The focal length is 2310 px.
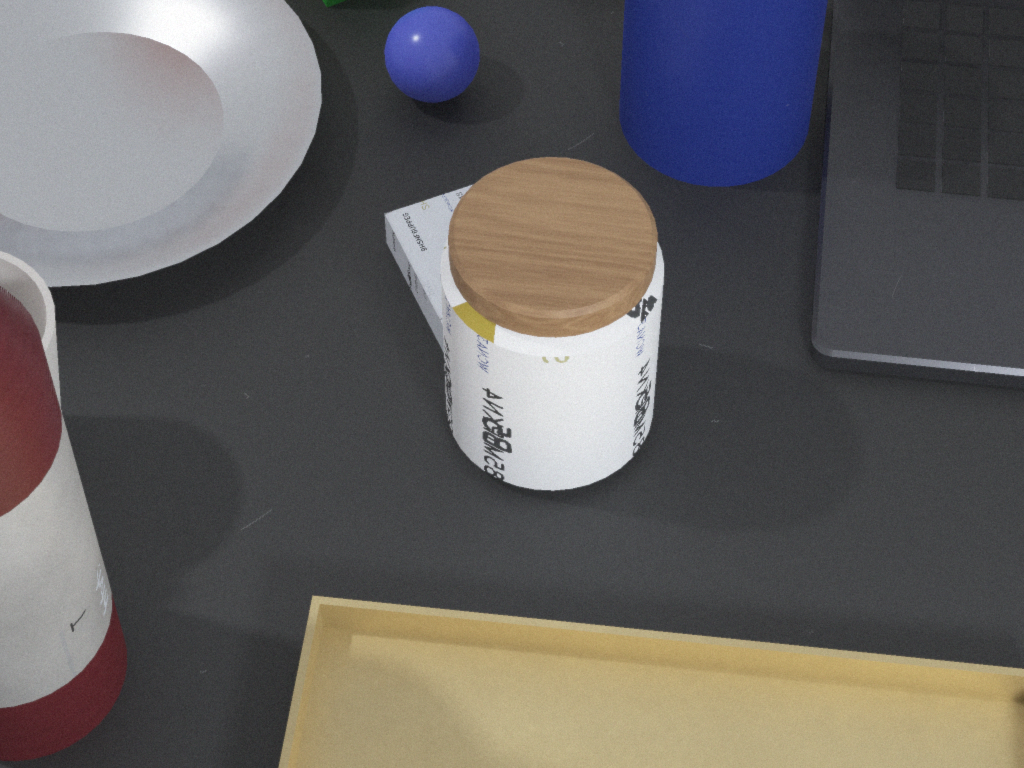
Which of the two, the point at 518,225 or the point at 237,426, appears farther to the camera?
the point at 237,426

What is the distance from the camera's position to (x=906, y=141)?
98.4 cm

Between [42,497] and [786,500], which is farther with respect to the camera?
[786,500]

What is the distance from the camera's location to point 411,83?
0.991 meters

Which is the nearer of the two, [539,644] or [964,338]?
[539,644]

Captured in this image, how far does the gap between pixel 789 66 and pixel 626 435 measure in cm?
17.4

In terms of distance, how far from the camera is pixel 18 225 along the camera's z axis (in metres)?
0.968

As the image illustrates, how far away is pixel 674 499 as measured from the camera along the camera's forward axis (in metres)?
0.893

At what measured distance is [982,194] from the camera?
0.968 meters

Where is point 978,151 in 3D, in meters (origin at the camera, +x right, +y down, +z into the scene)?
(0.198, -0.099, 0.980)

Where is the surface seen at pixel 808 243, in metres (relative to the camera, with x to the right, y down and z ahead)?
(0.124, -0.059, 0.968)

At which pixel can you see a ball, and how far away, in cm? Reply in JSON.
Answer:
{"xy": [432, 54], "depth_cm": 98.3}

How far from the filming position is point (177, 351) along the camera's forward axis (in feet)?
3.069

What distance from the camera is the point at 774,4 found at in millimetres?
903

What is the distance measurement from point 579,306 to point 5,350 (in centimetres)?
21.4

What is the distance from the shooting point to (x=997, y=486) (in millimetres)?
896

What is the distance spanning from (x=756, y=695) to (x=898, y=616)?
0.065 m

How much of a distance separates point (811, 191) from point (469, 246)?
21.8 cm
